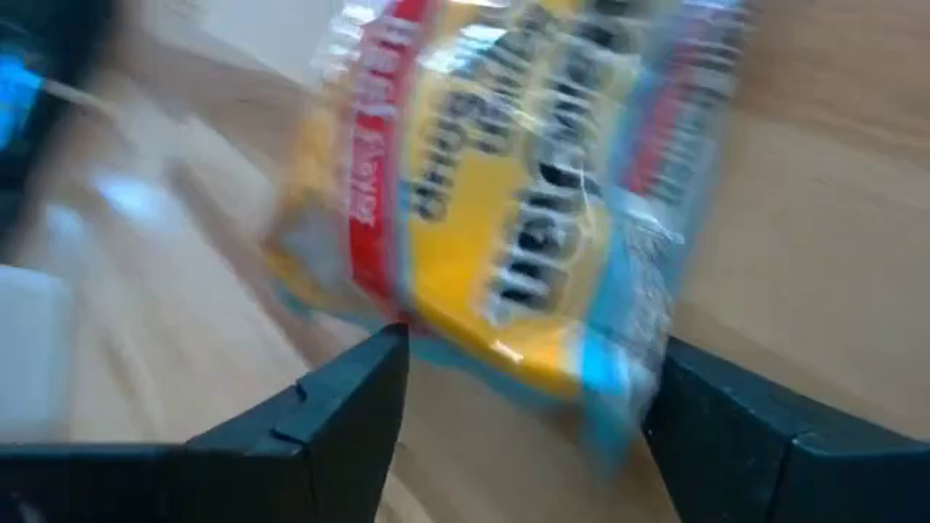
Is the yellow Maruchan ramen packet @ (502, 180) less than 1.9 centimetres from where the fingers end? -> No
